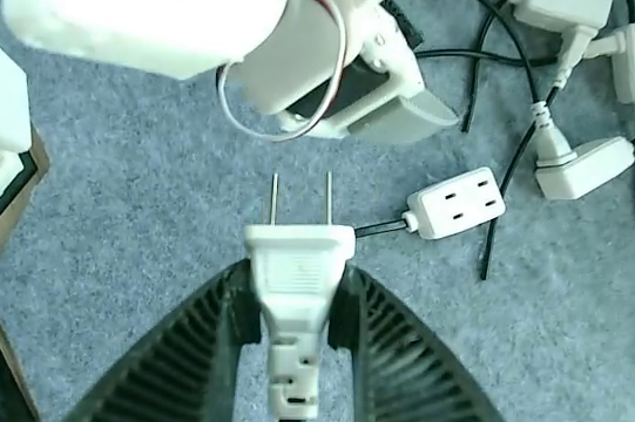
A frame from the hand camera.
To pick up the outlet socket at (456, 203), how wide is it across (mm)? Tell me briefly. Edge to edge, the outlet socket at (456, 203) spans 29 millimetres.
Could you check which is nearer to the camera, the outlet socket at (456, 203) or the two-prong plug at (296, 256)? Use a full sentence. Of the outlet socket at (456, 203) and the two-prong plug at (296, 256), the one in front from the camera's view is the two-prong plug.
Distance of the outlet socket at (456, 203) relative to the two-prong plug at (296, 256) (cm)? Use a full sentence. The distance of the two-prong plug at (296, 256) from the outlet socket at (456, 203) is about 18.5 centimetres.
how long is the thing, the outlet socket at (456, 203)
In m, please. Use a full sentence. The longest measurement of the outlet socket at (456, 203) is around 0.056 metres.
